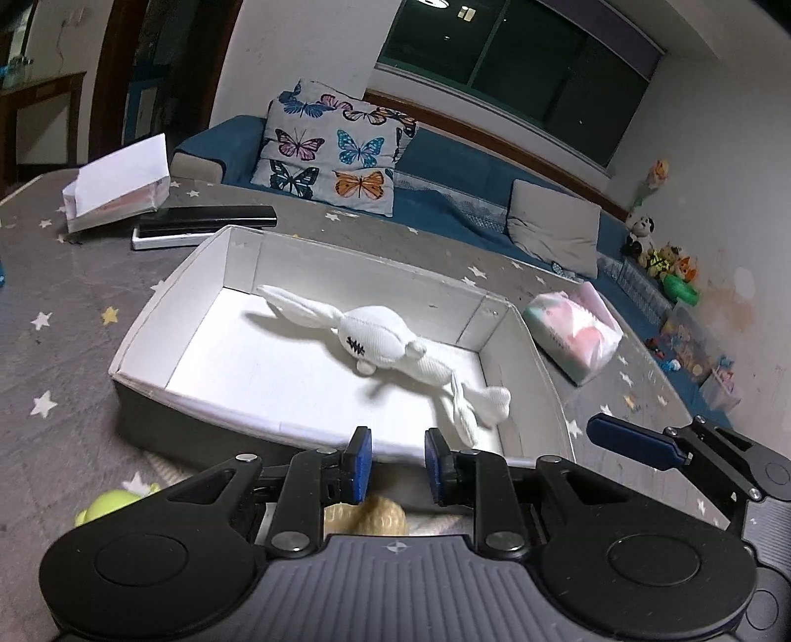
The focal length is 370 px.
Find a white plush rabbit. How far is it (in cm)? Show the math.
Position in the image: (372, 333)
Opposite edges: (366, 375), (403, 321)
Span in pixels = √((403 − 366)² + (375 − 321)²) = 65 px
Physical span ≈ 5.4 cm
Distance from the camera = focal length × physical span / span in pixels = 370 × 5.4 / 65 = 30.7 cm
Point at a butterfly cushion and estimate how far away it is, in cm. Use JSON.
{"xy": [333, 148], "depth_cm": 137.1}
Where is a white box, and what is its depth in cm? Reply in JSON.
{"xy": [207, 350], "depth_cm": 26.4}
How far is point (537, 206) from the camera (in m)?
1.797
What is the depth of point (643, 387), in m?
0.491
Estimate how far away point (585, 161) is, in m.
2.339
